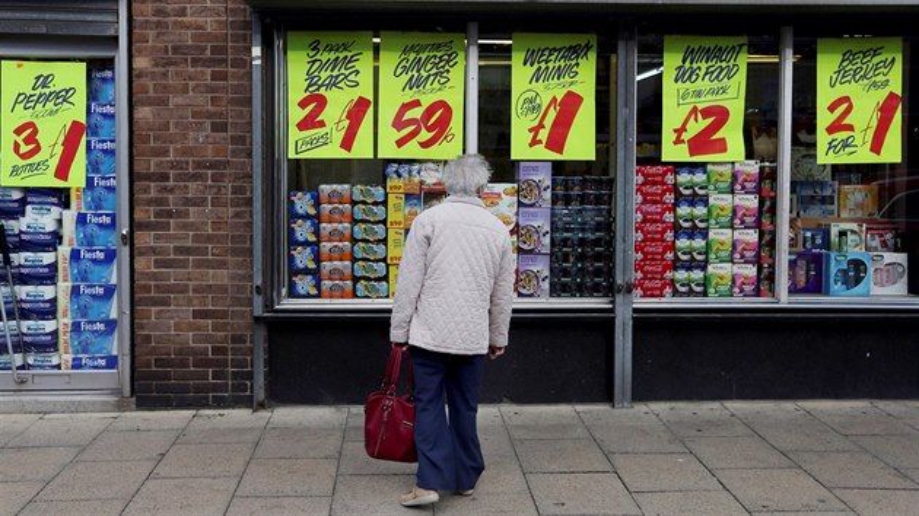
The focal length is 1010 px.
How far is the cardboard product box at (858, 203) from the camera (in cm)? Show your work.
Opposite edges: (838, 201), (878, 201)
Actual size ≈ 29.5 cm
Size in pixels = 878 - 838 = 40 px
Depth = focal length × actual size / size in pixels = 1010 × 29.5 / 40 = 744.9 cm
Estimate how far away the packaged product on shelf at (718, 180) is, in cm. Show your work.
Opposite edges: (719, 163), (719, 193)
Actual size ≈ 21.8 cm
Size in pixels = 193 - 163 = 30 px
Depth = focal length × actual size / size in pixels = 1010 × 21.8 / 30 = 733.9 cm
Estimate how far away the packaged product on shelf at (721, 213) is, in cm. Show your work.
Opposite edges: (720, 193), (720, 228)
Actual size ≈ 25.2 cm
Size in pixels = 228 - 193 = 35 px
Depth = focal length × actual size / size in pixels = 1010 × 25.2 / 35 = 727.2 cm
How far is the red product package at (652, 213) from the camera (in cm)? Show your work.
Opposite edges: (634, 213), (674, 213)
Actual size ≈ 28.6 cm
Size in pixels = 674 - 634 = 40 px
Depth = focal length × actual size / size in pixels = 1010 × 28.6 / 40 = 722.1 cm
